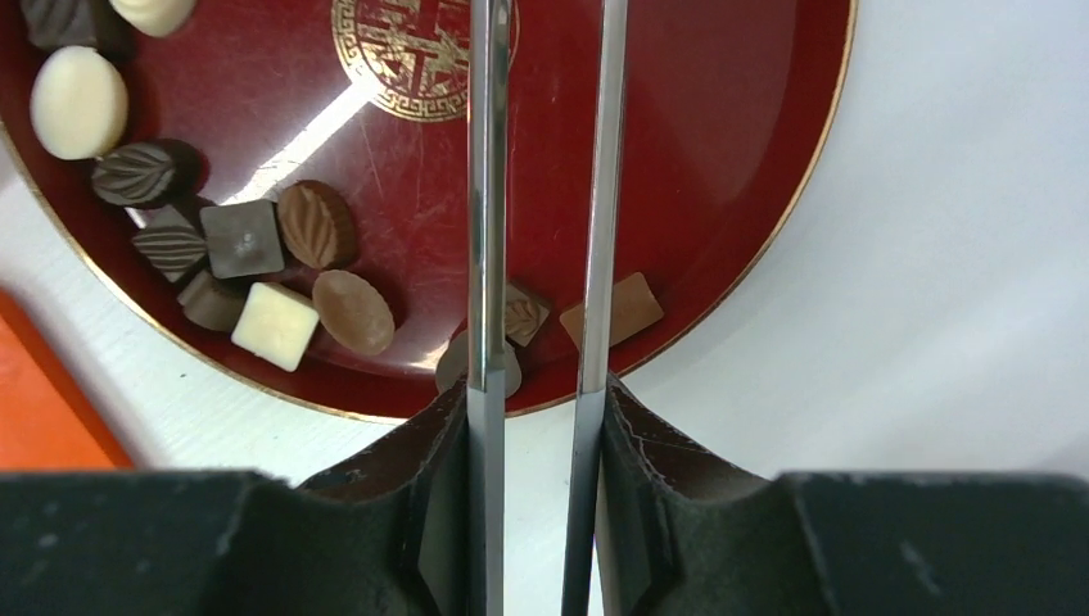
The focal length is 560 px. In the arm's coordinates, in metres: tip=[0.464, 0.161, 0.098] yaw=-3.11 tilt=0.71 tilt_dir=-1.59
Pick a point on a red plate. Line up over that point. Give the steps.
Red plate: pixel (307, 89)
Spot straight below the gripper: (529, 322)
Error right in the image ~ -0.085 m
Error up in the image ~ 0.088 m
Image right, in the arm's axes = (cos(yaw), sin(yaw)) = (cos(-3.11), sin(-3.11)) = (-1.000, -0.032)
Image up, in the arm's axes = (-sin(yaw), cos(yaw)) = (0.032, -1.000)
Move = error right * image right + error up * image up = -0.085 * (-1.000, -0.032) + 0.088 * (0.032, -1.000) = (0.088, -0.085) m
New position = tip + move = (0.464, 0.161) + (0.088, -0.085) = (0.552, 0.076) m
Distance to move = sqrt(0.088**2 + (-0.085)**2) = 0.122 m
Lined up before the move (within 0.02 m)? 0.122 >= 0.02, so no
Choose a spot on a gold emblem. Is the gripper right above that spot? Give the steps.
Gold emblem: pixel (398, 37)
Spot straight below the gripper: (529, 322)
Error right in the image ~ -0.050 m
Error up in the image ~ 0.107 m
Image right, in the arm's axes = (cos(yaw), sin(yaw)) = (cos(-3.11), sin(-3.11)) = (-1.000, -0.032)
Image up, in the arm's axes = (-sin(yaw), cos(yaw)) = (0.032, -1.000)
Move = error right * image right + error up * image up = -0.050 * (-1.000, -0.032) + 0.107 * (0.032, -1.000) = (0.053, -0.105) m
New position = tip + move = (0.464, 0.161) + (0.053, -0.105) = (0.517, 0.056) m
Distance to move = sqrt(0.053**2 + (-0.105)**2) = 0.118 m
Lined up (within 0.02 m)? 0.118 >= 0.02, so no
